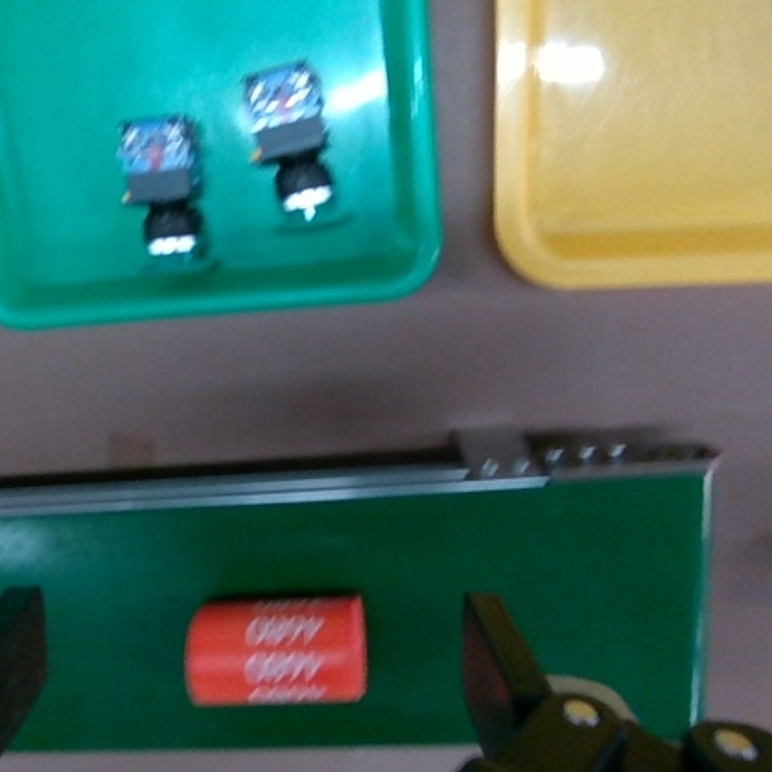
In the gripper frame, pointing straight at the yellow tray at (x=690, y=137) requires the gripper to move up.
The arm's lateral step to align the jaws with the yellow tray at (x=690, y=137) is 8.0 inches to the right.
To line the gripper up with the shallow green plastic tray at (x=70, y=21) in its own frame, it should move 4.3 inches to the left and 8.1 inches up.
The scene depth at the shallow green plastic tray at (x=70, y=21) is 14.3 inches.
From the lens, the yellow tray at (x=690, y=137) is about 13.8 inches away.
